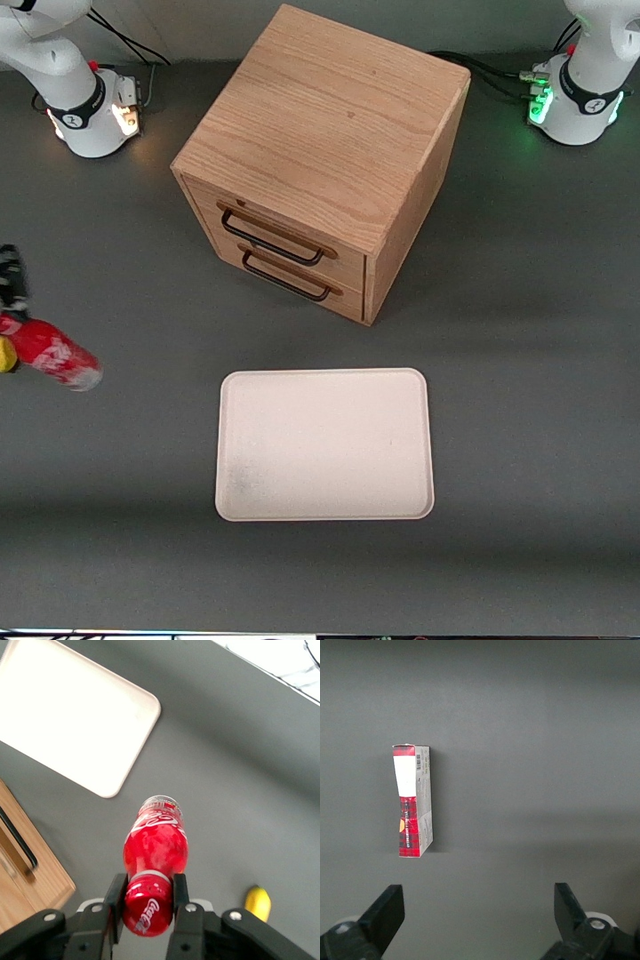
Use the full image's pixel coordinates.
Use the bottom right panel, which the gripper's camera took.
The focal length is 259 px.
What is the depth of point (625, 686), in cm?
50.6
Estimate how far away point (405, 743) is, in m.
0.536
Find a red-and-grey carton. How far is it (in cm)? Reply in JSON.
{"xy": [412, 800], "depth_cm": 45.5}
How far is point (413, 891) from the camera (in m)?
0.589
